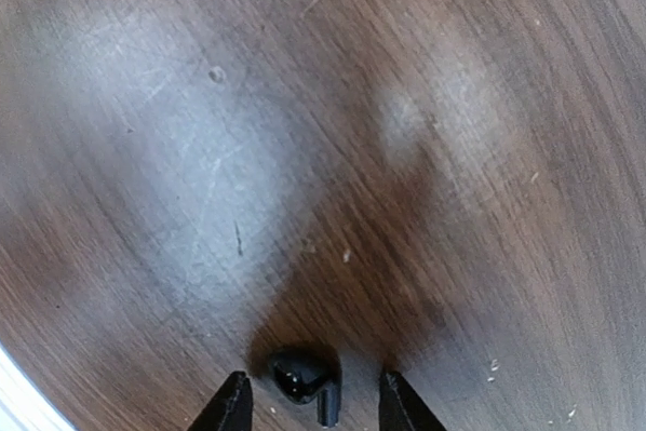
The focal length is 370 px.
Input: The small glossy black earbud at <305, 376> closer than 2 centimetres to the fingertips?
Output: yep
